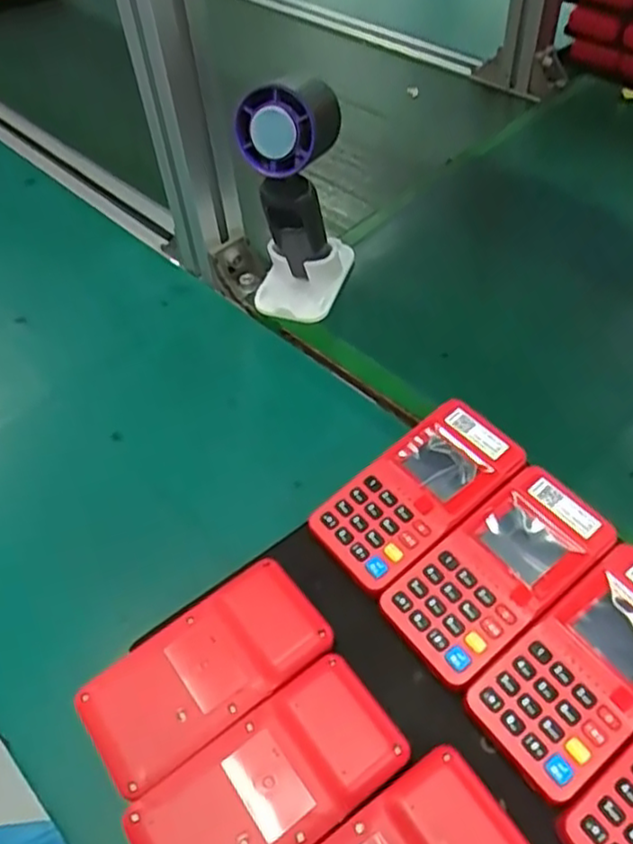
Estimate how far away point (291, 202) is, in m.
0.449
